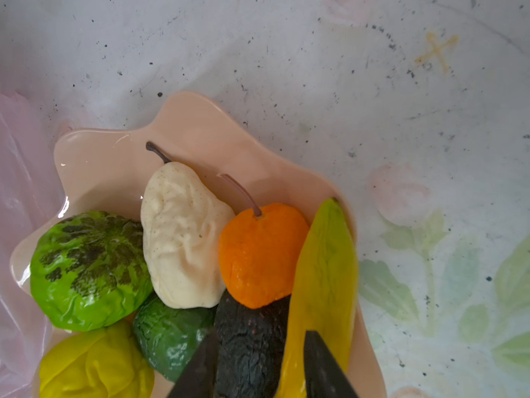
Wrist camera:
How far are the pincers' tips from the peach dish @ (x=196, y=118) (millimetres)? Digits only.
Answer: 117
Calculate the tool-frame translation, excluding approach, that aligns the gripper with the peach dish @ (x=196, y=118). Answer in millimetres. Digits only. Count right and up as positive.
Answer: [-36, 61]
